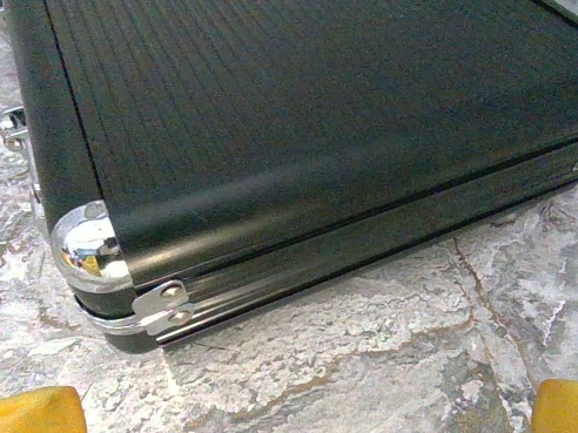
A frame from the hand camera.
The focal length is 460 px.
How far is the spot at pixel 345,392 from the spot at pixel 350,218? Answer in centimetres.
About 6.0 centimetres
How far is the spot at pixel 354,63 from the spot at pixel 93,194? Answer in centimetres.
About 9.1 centimetres
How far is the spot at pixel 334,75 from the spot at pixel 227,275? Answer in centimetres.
About 7.1 centimetres
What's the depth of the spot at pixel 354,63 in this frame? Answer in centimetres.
About 15.1 centimetres
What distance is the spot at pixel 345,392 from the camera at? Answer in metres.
About 0.149 metres
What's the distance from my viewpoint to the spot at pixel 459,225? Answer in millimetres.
About 171 millimetres
